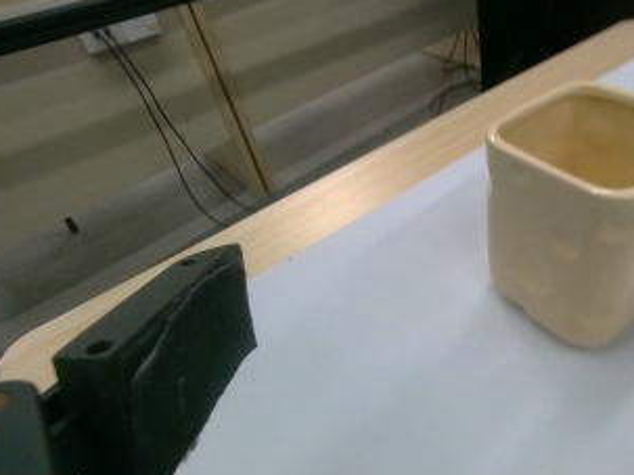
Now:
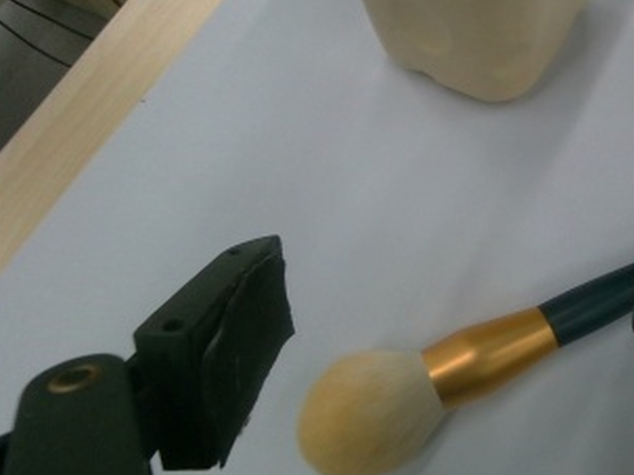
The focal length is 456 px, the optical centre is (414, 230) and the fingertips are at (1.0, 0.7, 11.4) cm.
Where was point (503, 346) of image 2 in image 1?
out of view
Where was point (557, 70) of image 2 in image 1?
[630, 335]
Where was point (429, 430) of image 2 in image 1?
out of view
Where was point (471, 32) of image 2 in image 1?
[570, 286]
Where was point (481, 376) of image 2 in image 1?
out of view
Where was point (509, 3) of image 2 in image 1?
[604, 274]
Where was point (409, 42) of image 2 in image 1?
[515, 280]
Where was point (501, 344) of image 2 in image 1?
out of view
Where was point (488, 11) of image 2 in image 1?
[587, 275]
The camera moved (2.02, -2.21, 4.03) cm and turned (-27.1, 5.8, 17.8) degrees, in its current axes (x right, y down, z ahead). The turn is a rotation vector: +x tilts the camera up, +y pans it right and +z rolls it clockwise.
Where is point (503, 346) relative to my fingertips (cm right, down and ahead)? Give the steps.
Same point in image 1: out of view, so can't triangulate
Depth ~ 15.6 cm
Right of the camera = (x - centre x) * depth / focal length = (503 - 414) * 15.6 / 456 = 3.0 cm
Down from the camera = (y - centre y) * depth / focal length = (346 - 230) * 15.6 / 456 = 4.0 cm
From the fingertips = (right, down, depth) - fingertips = (3.0, 4.0, 15.6) - (1.0, 0.7, 11.4) = (2.0, 3.3, 4.2) cm
Would the fingertips close on that exact spot? no
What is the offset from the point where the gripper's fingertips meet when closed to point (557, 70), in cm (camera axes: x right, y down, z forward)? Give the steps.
Same point in image 1: (630, 335)
Lens distortion: small, but the shift is too small to rely on once the turn is undone
Depth ~ 21.0 cm
Right of the camera = (x - centre x) * depth / focal length = (557 - 414) * 21.0 / 456 = 6.6 cm
Down from the camera = (y - centre y) * depth / focal length = (70 - 230) * 21.0 / 456 = -7.4 cm
From the fingertips = (right, down, depth) - fingertips = (6.6, -7.4, 21.0) - (1.0, 0.7, 11.4) = (5.6, -8.1, 9.6) cm
Would the fingertips close on that exact spot? no
